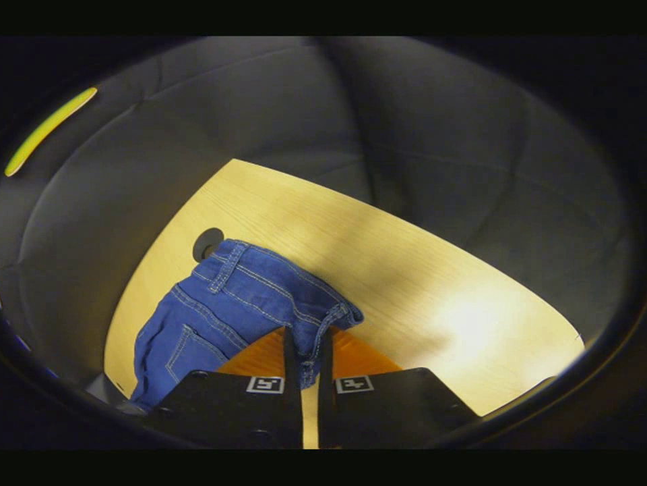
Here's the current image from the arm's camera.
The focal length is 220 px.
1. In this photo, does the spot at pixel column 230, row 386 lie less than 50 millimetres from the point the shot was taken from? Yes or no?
no
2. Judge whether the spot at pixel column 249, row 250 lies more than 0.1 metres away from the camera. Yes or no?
yes
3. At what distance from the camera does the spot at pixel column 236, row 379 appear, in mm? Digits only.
67
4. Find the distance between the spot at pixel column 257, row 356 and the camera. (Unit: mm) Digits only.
95
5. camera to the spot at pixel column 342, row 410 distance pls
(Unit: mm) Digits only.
52
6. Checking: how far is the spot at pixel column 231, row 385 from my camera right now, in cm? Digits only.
6.3
